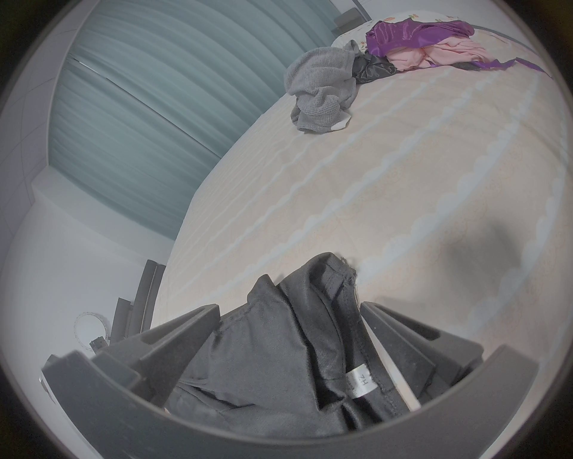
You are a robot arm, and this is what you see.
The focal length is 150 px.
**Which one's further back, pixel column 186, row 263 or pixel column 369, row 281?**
pixel column 186, row 263

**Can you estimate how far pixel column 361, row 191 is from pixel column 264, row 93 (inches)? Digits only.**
55.5

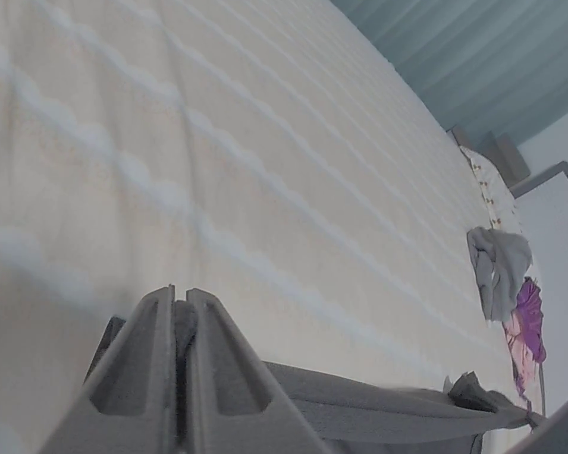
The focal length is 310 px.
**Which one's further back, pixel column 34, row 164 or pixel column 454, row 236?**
pixel column 454, row 236

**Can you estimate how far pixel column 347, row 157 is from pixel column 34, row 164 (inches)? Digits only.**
14.0

